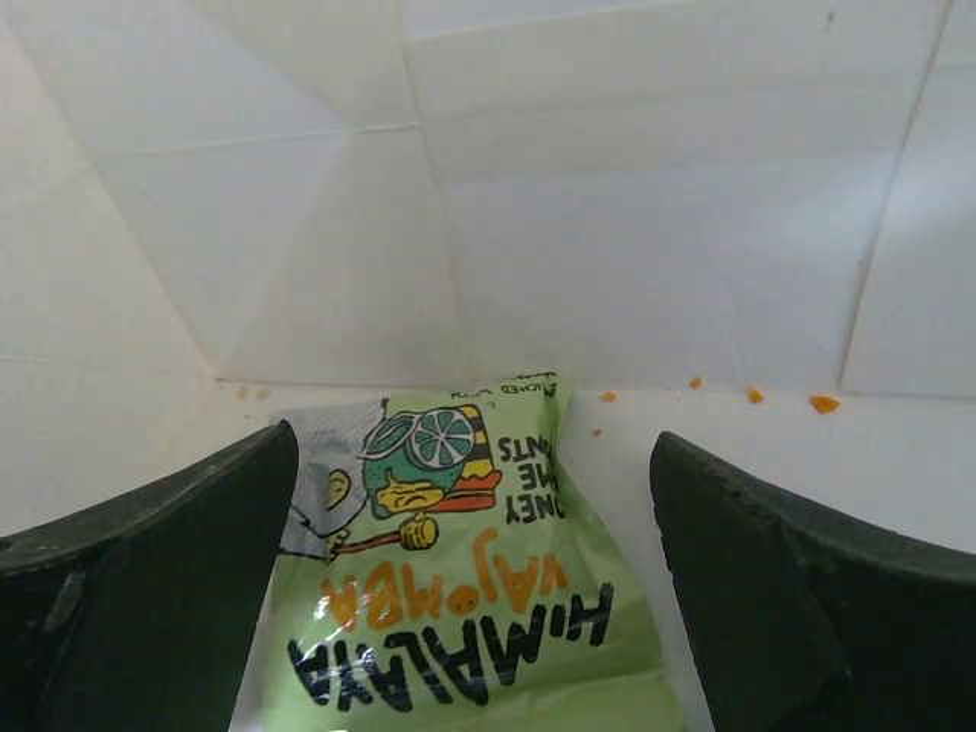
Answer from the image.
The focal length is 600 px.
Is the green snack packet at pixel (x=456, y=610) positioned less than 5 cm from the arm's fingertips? Yes
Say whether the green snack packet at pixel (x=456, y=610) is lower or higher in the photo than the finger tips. Lower
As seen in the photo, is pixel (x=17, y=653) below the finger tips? Yes
